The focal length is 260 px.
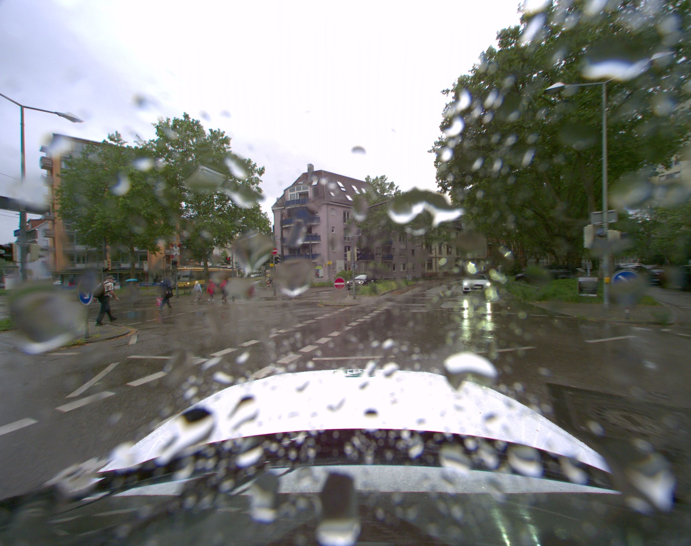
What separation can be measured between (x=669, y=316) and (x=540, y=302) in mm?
4705

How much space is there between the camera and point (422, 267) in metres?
53.5

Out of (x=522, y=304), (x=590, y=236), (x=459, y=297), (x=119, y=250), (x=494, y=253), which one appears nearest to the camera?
(x=590, y=236)

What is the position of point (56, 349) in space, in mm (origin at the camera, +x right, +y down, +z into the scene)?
(-6895, 1809, 6076)

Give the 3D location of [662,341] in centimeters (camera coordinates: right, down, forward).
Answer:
(850, 188, 704)

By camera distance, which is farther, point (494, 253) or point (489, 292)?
point (494, 253)

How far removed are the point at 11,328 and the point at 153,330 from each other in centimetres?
600

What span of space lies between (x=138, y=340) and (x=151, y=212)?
17202 millimetres

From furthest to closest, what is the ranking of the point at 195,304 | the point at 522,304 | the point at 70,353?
1. the point at 195,304
2. the point at 522,304
3. the point at 70,353

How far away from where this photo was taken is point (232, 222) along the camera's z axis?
24.5m

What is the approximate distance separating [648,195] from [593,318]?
77967 millimetres

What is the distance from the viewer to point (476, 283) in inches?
703

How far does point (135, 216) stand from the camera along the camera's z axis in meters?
18.5

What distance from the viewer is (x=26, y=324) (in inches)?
371

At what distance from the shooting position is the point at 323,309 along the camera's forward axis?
42.6 ft

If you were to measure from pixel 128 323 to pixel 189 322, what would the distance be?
2.51 meters

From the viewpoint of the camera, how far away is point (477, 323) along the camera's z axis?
774 cm

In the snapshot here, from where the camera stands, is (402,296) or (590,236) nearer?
(590,236)

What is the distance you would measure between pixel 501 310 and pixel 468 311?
132 centimetres

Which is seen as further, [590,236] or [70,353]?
[590,236]

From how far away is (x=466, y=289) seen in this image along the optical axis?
18141 millimetres

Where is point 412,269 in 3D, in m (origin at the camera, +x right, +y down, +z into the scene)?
(12.27, -0.39, 51.29)

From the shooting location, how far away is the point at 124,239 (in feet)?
107
